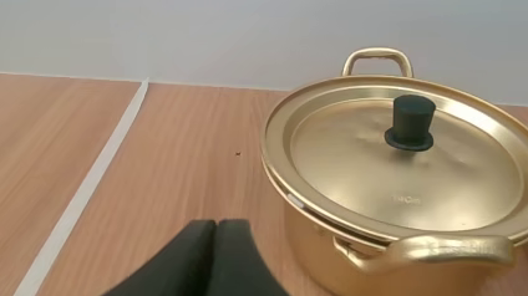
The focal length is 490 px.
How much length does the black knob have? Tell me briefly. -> Somewhere around 3.2 cm.
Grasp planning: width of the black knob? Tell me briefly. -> 2.0 cm, roughly.
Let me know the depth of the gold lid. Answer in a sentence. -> It's about 26.4 cm away.
